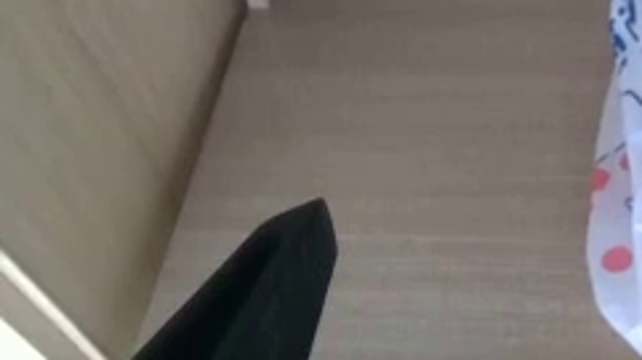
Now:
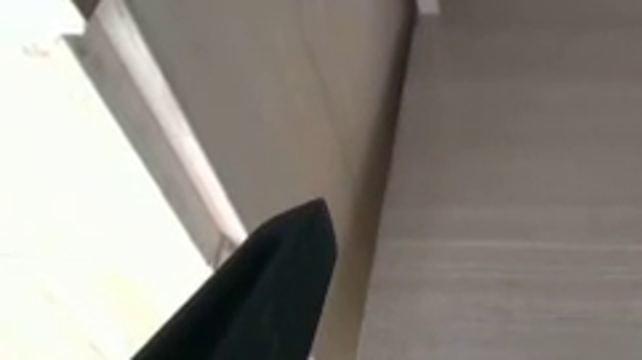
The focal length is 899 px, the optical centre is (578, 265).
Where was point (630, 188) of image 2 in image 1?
[432, 180]
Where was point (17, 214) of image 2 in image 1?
out of view
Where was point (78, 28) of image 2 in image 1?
out of view
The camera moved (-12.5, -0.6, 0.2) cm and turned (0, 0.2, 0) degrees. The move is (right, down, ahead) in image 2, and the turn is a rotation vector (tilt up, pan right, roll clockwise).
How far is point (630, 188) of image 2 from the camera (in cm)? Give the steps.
In image 1: (432, 180)
Lens distortion: small
Without the rotation = (432, 180) rotated by (0, -0.2, 0) degrees = (429, 180)
Shift in x = 429 − 630 = -201 px
Pixels from centre = 429 − 578 = -149 px
Depth = (focal length × move right − pixels from centre × move ahead) / shift = (899 × (-12.5) − (-149) × 0.2) / (-201) = (-11237.5 − (-29.8)) / (-201) = -11207.7 / (-201) = 55.8 cm
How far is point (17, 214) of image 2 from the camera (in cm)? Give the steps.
In image 1: out of view, so can't triangulate
Depth ≈ 36.6 cm
